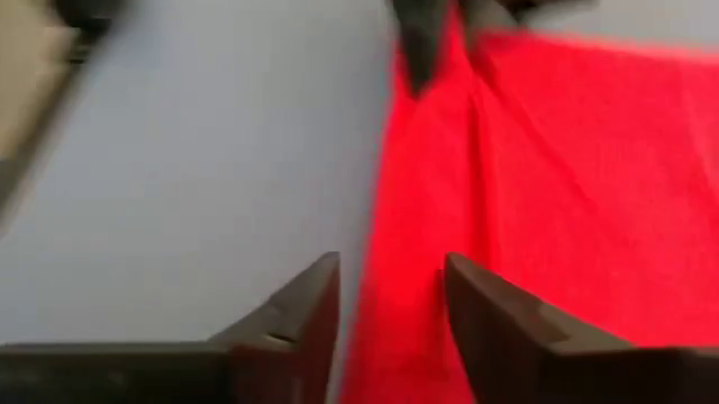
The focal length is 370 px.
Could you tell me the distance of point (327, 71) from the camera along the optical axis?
0.699 ft

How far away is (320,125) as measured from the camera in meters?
0.19

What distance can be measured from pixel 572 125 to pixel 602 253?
0.07 meters

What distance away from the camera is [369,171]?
0.18 metres

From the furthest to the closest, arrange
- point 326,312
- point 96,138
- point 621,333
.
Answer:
point 96,138 > point 621,333 > point 326,312

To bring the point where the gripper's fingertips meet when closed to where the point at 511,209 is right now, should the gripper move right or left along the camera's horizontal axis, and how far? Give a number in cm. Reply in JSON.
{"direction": "right", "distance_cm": 5.5}

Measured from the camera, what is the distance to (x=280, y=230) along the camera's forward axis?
0.16 meters

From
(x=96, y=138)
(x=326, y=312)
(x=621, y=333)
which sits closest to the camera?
(x=326, y=312)

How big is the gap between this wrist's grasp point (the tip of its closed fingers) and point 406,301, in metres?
0.04

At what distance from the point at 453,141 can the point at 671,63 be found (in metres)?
0.14

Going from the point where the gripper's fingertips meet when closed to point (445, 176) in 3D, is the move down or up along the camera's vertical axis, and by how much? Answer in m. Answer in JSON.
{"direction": "up", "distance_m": 0.031}

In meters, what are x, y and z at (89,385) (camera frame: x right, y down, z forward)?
(-0.027, 0.018, 0.037)

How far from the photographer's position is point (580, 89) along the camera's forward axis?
19.0 centimetres

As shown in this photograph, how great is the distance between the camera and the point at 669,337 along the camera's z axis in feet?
0.45

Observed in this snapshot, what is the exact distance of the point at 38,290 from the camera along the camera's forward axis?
146 millimetres

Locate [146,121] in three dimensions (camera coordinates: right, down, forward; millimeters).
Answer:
(-110, -43, 189)

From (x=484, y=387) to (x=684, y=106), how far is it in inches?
7.72

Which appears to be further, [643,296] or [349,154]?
[349,154]

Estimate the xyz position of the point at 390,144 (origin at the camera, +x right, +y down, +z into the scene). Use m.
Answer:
(0.016, -0.030, 0.181)

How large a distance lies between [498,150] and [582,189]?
40mm

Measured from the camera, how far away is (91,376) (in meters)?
0.04

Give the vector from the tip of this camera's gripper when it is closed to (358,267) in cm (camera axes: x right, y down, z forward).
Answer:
(-1.0, 0.8, 4.7)

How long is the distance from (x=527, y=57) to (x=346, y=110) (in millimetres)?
104

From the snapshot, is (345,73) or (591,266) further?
(345,73)

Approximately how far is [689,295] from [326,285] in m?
0.15

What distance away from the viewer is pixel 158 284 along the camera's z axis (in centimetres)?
15.0
